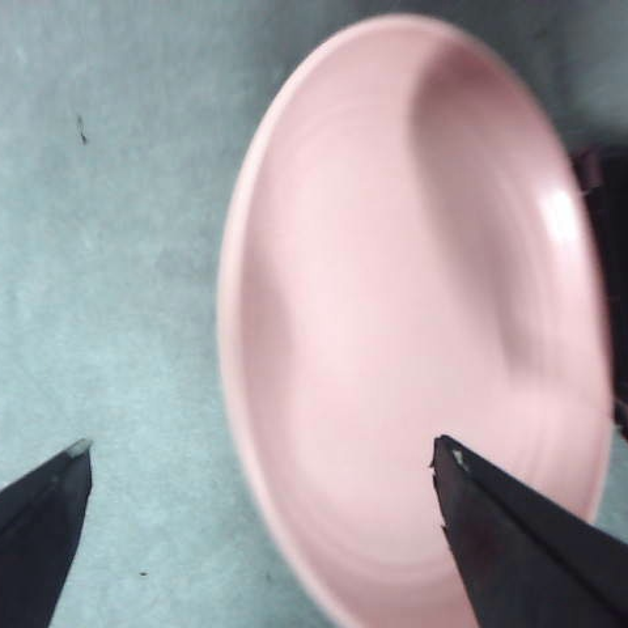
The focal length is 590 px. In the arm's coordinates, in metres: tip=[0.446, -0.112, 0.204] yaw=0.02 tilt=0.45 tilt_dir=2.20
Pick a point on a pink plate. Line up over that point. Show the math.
Pink plate: at (412, 315)
Going straight down, the gripper lands at: (331, 403)
Offset right in the image ≈ 0.026 m
Offset up in the image ≈ 0.030 m
Image right, in the arm's axes = (cos(yaw), sin(yaw)) = (cos(0.02), sin(0.02)) = (1.000, 0.020)
Image up, in the arm's axes = (-sin(yaw), cos(yaw)) = (-0.020, 1.000)
Move = offset right · image right + offset up · image up = 0.026 · (1.000, 0.020) + 0.030 · (-0.020, 1.000) = (0.025, 0.031) m
New position = tip + move = (0.446, -0.112) + (0.025, 0.031) = (0.471, -0.081) m
Length of the move = √(0.025² + 0.031²) = 0.040 m
Lined up already (within 0.02 m)? 0.040 ≥ 0.02, so no
